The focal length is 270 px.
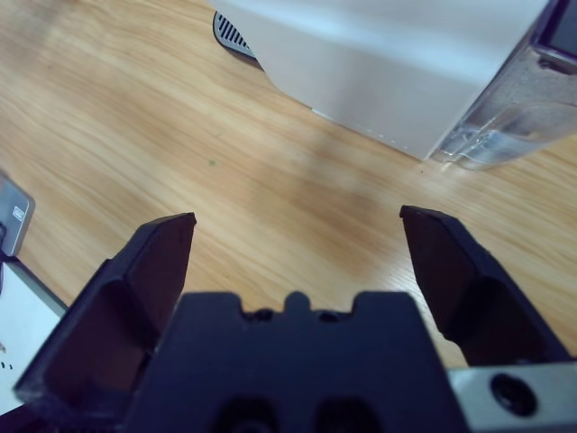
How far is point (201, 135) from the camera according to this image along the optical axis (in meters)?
0.32

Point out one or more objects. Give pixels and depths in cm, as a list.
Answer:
- white machine (397, 63): 13.9 cm

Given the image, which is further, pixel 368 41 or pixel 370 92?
pixel 370 92

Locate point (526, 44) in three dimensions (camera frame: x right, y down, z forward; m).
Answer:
(0.085, -0.068, 0.095)

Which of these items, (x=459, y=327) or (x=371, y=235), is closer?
(x=459, y=327)

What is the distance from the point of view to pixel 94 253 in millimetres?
360

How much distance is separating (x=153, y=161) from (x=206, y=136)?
0.260ft

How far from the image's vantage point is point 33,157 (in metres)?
0.39

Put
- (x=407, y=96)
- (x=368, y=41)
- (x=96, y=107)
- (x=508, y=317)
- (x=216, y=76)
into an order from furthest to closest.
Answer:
(x=96, y=107)
(x=216, y=76)
(x=407, y=96)
(x=368, y=41)
(x=508, y=317)

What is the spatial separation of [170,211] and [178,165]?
0.06 m

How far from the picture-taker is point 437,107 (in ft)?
0.52

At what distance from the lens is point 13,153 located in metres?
0.41

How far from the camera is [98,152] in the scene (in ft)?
1.18

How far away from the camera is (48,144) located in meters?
0.38

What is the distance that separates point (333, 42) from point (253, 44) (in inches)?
3.56

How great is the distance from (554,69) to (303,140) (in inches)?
8.38

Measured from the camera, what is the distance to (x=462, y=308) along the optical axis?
83 millimetres

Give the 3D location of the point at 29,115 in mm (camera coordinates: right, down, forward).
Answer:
(-410, -174, 396)
